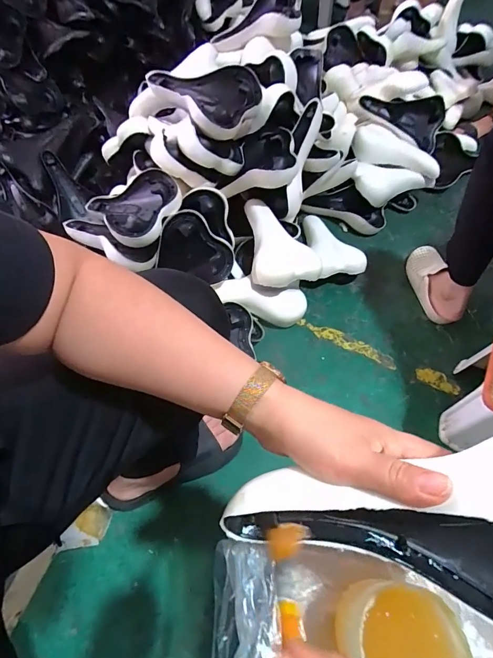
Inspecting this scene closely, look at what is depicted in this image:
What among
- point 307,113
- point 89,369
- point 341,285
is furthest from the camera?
point 341,285

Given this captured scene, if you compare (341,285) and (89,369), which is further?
(341,285)

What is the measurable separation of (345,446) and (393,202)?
98.9cm

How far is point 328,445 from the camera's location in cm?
23.5

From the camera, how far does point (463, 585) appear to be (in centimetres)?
24.1

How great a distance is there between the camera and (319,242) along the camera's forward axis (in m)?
0.922

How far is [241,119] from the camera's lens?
28.68 inches

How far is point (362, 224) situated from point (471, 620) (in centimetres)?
86.6

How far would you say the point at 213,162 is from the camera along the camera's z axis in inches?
29.45

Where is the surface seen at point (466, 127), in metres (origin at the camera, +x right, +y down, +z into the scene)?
(0.773, -0.708, 1.275)

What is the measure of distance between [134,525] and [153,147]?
0.736 m

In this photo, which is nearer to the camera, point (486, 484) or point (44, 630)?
point (486, 484)

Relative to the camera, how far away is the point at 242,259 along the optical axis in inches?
36.27

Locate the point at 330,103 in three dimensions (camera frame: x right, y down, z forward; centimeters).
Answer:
(24.1, -64.3, 103.5)

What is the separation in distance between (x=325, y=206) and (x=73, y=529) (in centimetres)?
94.3

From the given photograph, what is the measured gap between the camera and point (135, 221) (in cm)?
69.2

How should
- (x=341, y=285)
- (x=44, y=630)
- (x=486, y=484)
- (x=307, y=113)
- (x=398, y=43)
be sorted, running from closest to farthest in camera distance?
(x=486, y=484)
(x=44, y=630)
(x=307, y=113)
(x=341, y=285)
(x=398, y=43)

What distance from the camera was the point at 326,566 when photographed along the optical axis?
399mm

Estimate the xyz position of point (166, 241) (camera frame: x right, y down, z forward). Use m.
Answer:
(-0.163, -0.176, 0.736)

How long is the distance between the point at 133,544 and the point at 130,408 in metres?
0.404

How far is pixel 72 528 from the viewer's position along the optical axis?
0.528 metres

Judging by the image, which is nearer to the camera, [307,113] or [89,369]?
[89,369]

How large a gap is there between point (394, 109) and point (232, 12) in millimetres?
594
